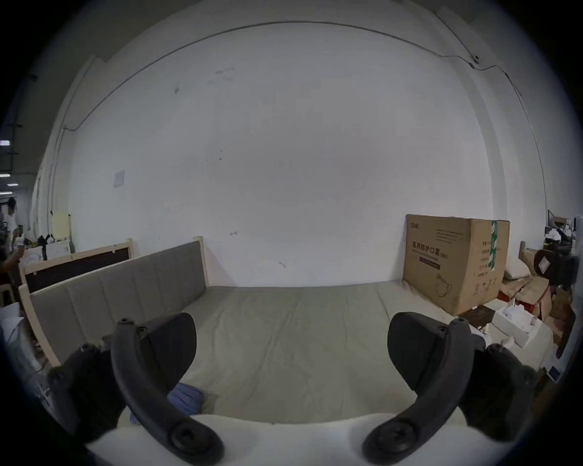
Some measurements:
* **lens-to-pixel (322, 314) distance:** 80.7 centimeters
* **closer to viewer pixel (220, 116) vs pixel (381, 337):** Pixel (381, 337)
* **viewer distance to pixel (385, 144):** 103.5 centimeters
